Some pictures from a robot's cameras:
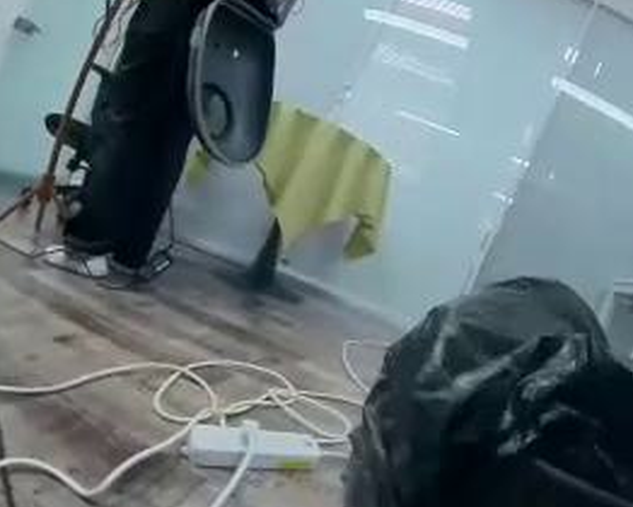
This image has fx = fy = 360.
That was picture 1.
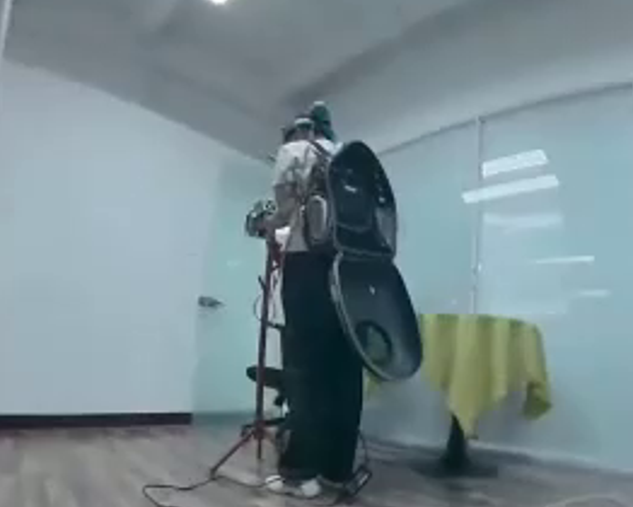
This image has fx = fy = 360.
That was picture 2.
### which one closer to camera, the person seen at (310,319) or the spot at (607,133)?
person seen at (310,319)

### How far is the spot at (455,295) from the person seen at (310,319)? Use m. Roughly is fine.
1.4

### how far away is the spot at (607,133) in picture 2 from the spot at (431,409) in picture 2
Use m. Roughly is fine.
2.2

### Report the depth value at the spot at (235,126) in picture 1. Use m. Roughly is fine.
1.2

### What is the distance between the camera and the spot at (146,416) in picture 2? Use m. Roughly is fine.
2.8

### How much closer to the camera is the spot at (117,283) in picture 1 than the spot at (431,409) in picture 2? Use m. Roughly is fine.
1.0

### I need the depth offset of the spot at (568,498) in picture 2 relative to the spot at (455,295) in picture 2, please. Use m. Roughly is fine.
-1.4

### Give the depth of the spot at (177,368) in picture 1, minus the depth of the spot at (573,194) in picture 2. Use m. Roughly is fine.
-1.2

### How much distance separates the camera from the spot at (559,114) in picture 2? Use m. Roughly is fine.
2.2

